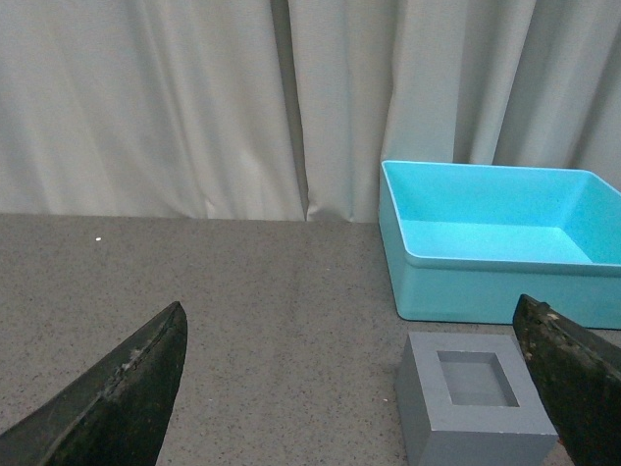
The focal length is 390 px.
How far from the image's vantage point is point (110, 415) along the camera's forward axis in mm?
65

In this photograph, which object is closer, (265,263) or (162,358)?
(162,358)

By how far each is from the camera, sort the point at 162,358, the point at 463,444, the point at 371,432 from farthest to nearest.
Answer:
the point at 371,432
the point at 463,444
the point at 162,358

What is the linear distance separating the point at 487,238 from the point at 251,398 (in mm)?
434

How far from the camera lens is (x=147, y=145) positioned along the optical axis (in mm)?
576

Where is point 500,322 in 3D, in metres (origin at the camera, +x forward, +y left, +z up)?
(0.454, -0.222, -0.104)

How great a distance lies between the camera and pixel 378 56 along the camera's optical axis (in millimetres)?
525

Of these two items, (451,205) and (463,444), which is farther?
(451,205)

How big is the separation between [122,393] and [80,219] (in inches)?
25.80

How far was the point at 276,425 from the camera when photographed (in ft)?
1.141

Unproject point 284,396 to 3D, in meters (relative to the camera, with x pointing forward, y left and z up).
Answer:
(0.372, 0.025, -0.157)

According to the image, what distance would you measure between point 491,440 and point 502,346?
8.5 cm

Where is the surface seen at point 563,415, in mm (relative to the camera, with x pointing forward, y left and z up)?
(83, -54, -39)

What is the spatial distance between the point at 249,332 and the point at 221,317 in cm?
4.2

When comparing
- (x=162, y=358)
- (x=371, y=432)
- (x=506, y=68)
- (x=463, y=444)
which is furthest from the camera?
(x=506, y=68)

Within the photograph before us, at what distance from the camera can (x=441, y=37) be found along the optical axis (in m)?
0.496

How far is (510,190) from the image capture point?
61.4 centimetres

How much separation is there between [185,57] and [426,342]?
451 millimetres

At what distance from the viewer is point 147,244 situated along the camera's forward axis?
0.574 meters

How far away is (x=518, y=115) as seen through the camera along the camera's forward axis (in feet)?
1.895

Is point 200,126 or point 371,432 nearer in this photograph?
point 371,432

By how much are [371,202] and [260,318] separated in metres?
0.280

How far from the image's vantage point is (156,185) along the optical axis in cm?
60.5
